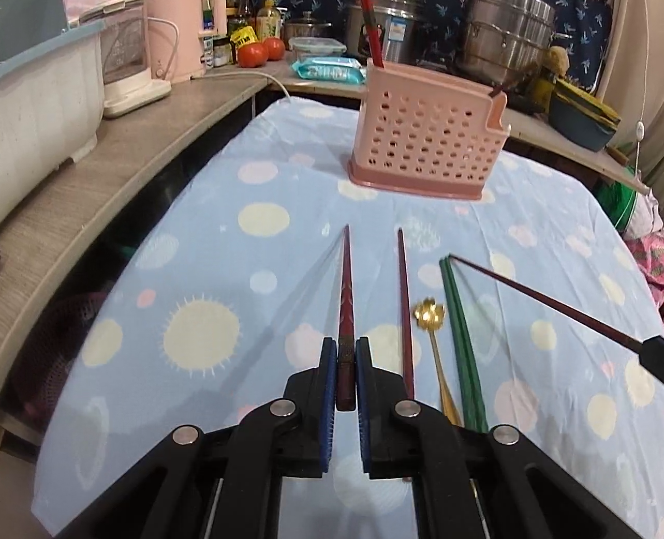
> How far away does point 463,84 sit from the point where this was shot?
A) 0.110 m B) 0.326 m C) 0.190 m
B)
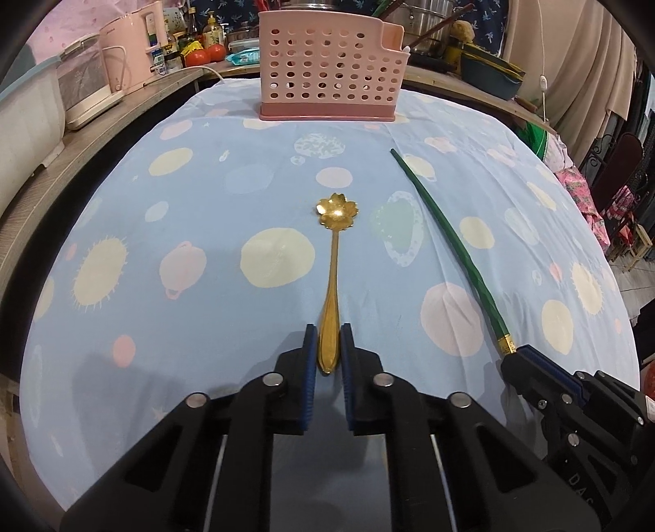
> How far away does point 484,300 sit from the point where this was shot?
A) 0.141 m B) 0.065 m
A)
